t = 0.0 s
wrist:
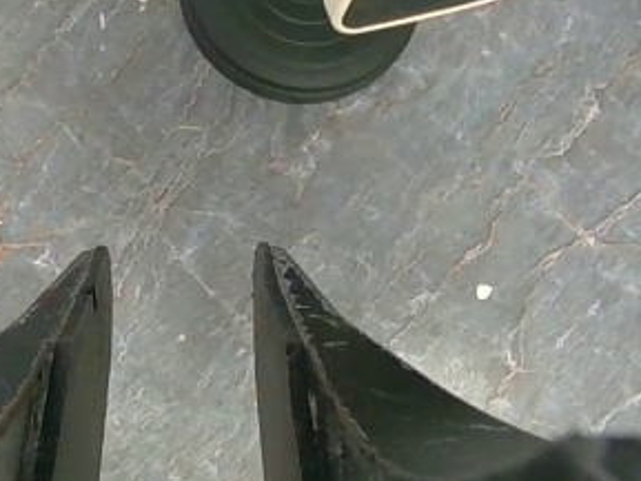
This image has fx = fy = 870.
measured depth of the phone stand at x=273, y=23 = 37.7 centimetres
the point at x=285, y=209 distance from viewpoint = 39.1 centimetres
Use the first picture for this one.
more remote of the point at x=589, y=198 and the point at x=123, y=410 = the point at x=589, y=198
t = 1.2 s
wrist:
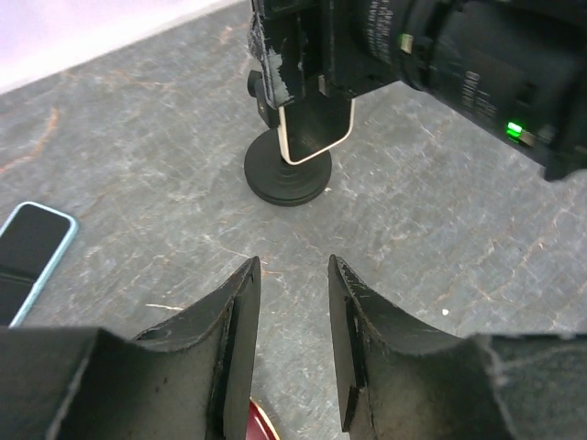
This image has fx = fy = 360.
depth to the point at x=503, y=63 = 11.1 centimetres
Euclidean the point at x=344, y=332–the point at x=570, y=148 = 9.5 centimetres
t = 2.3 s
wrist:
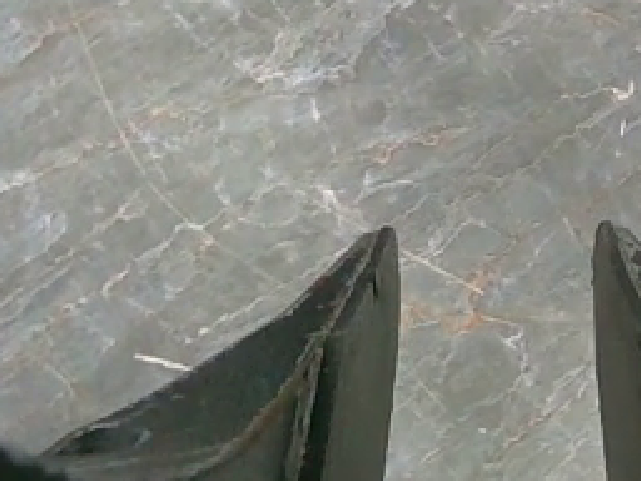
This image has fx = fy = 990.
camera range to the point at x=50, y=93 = 46.0 centimetres
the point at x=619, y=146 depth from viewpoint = 43.7 centimetres
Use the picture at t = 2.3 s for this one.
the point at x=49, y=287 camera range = 43.6 centimetres
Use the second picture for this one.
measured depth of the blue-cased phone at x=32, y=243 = 41.3 centimetres
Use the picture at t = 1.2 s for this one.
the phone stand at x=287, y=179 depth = 44.2 centimetres
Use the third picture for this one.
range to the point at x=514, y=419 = 40.9 centimetres
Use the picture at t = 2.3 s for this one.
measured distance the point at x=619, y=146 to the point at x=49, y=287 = 25.4 centimetres
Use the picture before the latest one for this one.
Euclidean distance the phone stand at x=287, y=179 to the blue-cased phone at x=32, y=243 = 30.7 centimetres
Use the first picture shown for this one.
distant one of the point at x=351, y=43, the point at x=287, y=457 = the point at x=351, y=43
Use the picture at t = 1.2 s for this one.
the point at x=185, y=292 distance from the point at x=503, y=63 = 38.2 centimetres
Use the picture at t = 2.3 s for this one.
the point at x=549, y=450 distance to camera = 40.4 centimetres
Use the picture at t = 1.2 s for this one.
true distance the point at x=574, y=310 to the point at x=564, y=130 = 41.9 centimetres
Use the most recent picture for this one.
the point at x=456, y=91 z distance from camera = 44.9 centimetres
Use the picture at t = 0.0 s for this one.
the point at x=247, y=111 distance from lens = 39.2 centimetres
